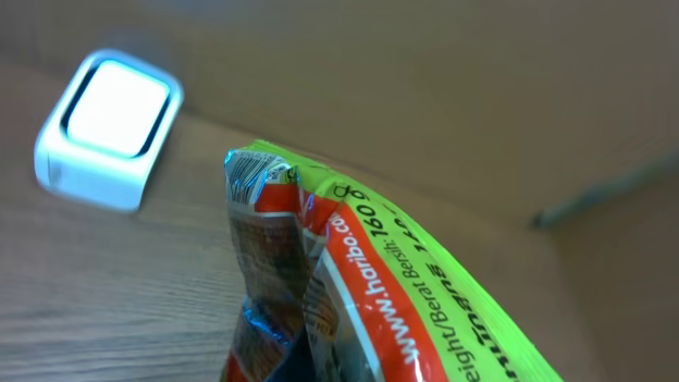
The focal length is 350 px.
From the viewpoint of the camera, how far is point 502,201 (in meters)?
0.64

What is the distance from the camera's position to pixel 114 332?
0.31m

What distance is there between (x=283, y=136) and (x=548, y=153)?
402mm

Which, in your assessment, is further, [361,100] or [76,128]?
[361,100]

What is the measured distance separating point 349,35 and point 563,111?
306mm

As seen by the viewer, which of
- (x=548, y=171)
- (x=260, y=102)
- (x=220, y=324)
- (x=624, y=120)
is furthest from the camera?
(x=548, y=171)

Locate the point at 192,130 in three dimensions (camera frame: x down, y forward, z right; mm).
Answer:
(-77, 446, -187)

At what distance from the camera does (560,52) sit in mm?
392

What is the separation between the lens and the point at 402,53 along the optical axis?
394 mm

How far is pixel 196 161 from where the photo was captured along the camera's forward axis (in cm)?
42.7

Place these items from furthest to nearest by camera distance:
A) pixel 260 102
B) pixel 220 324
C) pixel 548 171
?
pixel 548 171 → pixel 260 102 → pixel 220 324

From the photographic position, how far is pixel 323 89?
436 mm

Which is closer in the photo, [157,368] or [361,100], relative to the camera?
[157,368]

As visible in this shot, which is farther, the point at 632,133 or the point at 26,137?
the point at 632,133

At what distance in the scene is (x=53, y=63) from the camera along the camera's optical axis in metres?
0.39

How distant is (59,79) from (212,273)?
28.7cm

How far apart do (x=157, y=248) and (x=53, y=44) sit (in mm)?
246

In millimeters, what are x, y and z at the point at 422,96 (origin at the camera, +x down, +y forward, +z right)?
(-119, 444, 105)

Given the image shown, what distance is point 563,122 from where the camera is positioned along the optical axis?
48.2 cm

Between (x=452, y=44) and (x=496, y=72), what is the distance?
7.1 cm

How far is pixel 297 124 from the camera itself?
48.2 centimetres

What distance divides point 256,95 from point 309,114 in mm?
73

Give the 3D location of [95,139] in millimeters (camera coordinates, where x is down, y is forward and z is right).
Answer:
(-46, 315, -221)
